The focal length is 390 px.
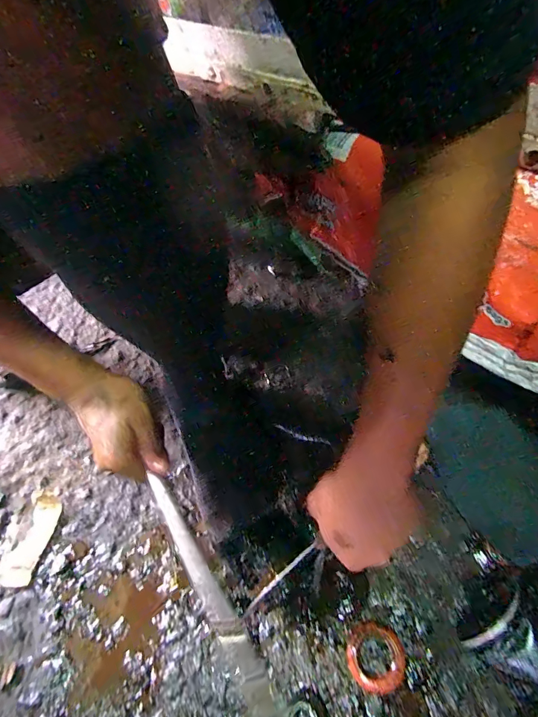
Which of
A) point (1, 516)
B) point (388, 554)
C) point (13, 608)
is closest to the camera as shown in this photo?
point (388, 554)

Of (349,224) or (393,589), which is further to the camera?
(349,224)

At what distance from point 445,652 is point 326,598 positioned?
119mm

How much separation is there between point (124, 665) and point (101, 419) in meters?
0.261

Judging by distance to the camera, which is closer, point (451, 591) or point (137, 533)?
point (451, 591)

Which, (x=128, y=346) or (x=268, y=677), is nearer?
(x=268, y=677)

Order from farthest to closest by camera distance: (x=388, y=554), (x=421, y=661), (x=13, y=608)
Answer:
(x=13, y=608), (x=421, y=661), (x=388, y=554)

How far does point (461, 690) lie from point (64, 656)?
393mm

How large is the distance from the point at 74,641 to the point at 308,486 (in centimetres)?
30.0

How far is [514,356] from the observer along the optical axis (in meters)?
0.380

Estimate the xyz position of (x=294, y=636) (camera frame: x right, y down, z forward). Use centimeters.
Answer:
(2.5, 28.3, 39.8)

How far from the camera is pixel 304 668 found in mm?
385

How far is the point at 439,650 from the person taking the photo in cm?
37.9

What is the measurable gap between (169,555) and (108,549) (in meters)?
0.076

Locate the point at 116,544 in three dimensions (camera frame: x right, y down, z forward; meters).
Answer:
(-0.182, 0.222, 0.468)

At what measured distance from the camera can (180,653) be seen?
1.314 ft

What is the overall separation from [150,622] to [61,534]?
0.506 feet

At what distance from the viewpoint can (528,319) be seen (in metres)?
0.350

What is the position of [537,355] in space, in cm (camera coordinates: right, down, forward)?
(24.7, -0.2, 36.0)

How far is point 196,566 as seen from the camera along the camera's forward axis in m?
0.442

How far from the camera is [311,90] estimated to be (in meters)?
0.432

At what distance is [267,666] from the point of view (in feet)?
1.276

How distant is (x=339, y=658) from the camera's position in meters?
0.387
